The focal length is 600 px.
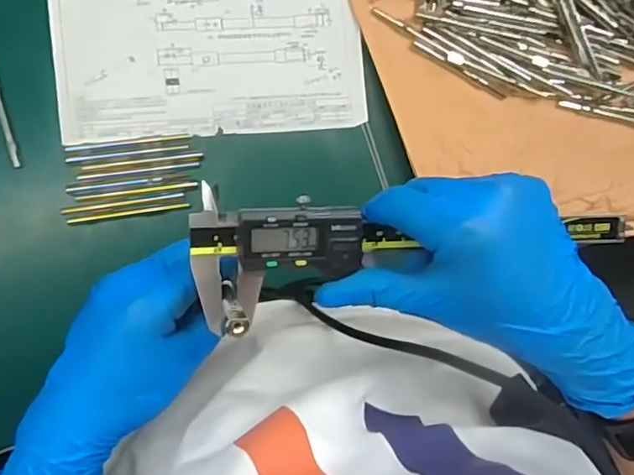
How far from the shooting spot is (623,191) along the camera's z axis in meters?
0.61

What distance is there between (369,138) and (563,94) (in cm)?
21.1

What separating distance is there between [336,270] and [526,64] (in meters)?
0.44

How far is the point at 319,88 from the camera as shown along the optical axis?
0.60 meters

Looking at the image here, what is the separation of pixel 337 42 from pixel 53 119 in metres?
0.28

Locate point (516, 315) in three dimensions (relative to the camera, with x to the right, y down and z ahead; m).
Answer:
(0.087, 0.034, 0.261)

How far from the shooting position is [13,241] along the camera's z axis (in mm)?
563

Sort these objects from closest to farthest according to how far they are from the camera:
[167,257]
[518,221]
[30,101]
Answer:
1. [518,221]
2. [167,257]
3. [30,101]

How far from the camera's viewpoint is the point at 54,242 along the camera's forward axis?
567mm

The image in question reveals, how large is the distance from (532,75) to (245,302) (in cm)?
46.3

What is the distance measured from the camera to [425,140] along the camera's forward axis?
0.60 meters

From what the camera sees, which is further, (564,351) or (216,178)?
(216,178)

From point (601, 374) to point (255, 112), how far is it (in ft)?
1.35

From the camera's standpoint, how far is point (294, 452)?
10.15 inches

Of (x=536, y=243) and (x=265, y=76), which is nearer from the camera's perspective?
(x=536, y=243)

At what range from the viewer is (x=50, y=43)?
562 mm

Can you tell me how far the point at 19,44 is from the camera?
557mm

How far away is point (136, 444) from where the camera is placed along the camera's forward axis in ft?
1.19

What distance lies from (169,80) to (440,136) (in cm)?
27.2

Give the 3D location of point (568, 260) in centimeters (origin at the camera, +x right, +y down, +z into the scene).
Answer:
(11.8, 1.1, 28.1)

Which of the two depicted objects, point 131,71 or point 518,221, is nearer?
point 518,221

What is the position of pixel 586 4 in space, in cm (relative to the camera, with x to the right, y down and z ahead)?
(27.7, -23.9, 61.3)

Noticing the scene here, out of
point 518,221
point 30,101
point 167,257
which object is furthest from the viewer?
point 30,101
